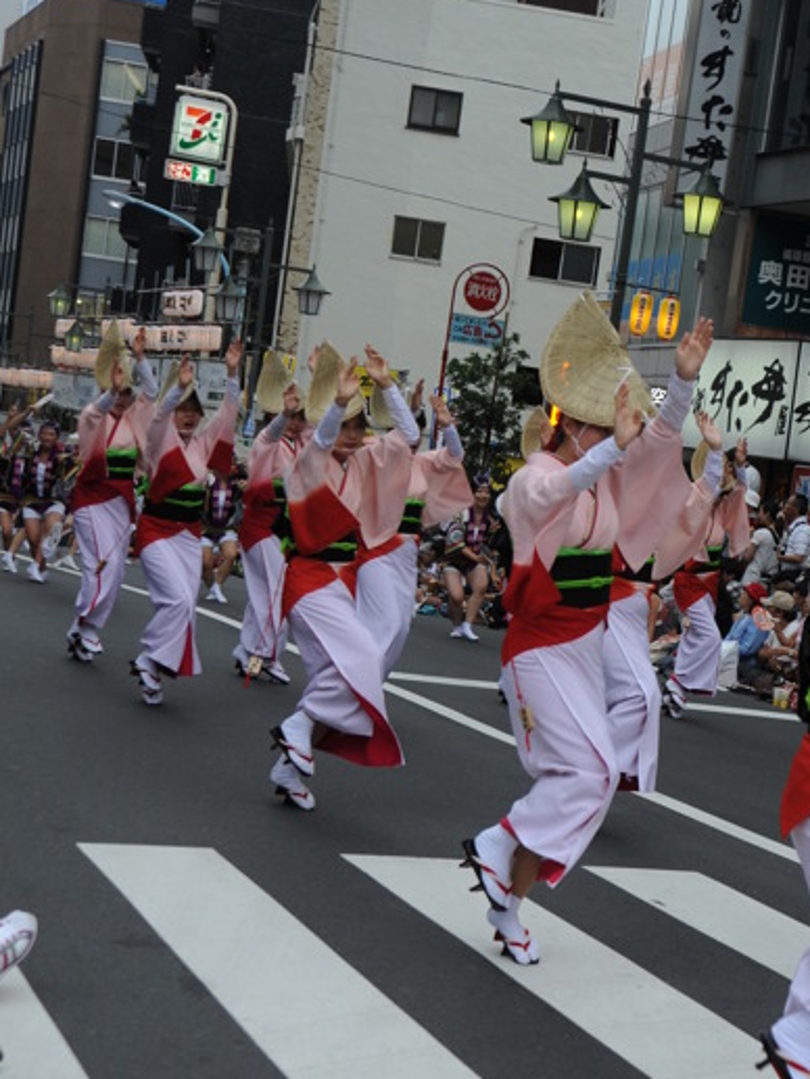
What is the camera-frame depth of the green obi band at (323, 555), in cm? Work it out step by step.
Opposite edges: (286, 557), (359, 547)
True size parallel to the image plane ~ 37.6 cm
Apparent size = sqrt((359 - 286)**2 + (557 - 547)**2) = 74 px
Focal length ~ 1990 px
Distance from the camera = focal length * true size / apparent size = 1990 * 37.6 / 74 = 1011.1 cm
